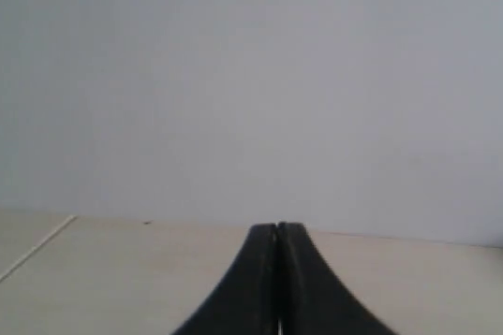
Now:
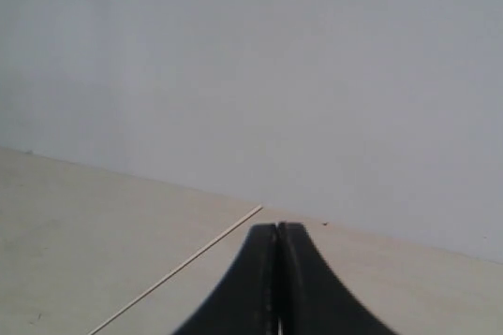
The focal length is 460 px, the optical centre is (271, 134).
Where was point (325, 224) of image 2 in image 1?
[148, 222]
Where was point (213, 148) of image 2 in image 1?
[7, 159]
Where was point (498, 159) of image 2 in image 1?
[298, 137]
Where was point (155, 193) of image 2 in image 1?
out of view
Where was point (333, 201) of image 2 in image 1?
[154, 198]
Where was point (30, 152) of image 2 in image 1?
out of view
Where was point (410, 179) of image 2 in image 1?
[226, 165]
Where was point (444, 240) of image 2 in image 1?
[262, 218]
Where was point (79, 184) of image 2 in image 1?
out of view
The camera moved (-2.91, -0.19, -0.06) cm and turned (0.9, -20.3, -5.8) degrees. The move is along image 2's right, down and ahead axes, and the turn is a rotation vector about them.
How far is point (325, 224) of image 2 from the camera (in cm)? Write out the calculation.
Same point in image 1: (148, 222)
Lens distortion: small
Without the rotation = (148, 222) rotated by (-0.9, 20.3, 5.8) degrees = (305, 222)
Parallax in x = 305 − 325 = -20 px
Pixels from centre = 305 − 271 = 34 px
Depth = (focal length × move right − pixels from centre × move ahead) ÷ parallax = (460 × (-2.91) − 34 × (-0.06)) ÷ (-20) = (-1338.6 − (-2.04)) ÷ (-20) = -1336.56 ÷ (-20) = 66.8 cm
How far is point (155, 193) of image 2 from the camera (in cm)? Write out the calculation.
Same point in image 1: out of view, so can't triangulate
Depth by eye ≈ 77.0 cm
